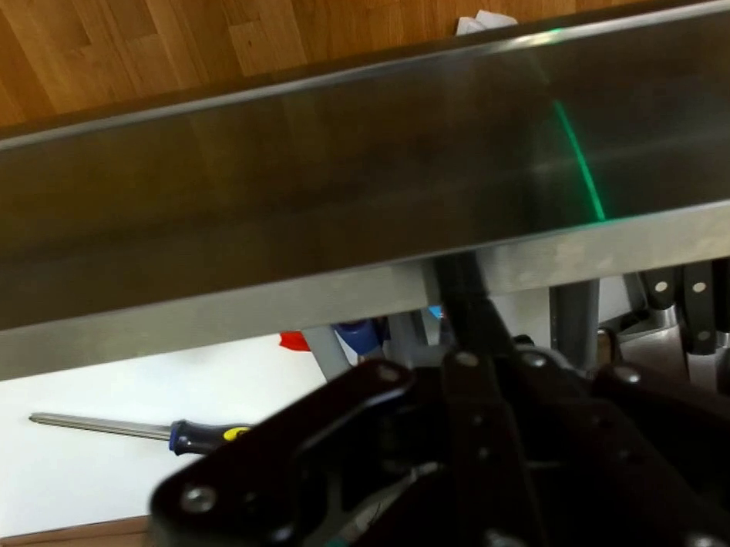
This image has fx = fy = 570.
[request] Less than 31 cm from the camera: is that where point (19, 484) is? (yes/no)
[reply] No.
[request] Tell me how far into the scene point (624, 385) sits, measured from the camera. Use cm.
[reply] 11.7 cm.
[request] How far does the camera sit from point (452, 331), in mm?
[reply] 146 mm.
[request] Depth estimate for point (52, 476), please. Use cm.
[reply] 45.5 cm.
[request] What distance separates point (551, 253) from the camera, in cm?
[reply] 16.1 cm.
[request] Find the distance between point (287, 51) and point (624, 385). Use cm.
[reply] 94.7 cm.
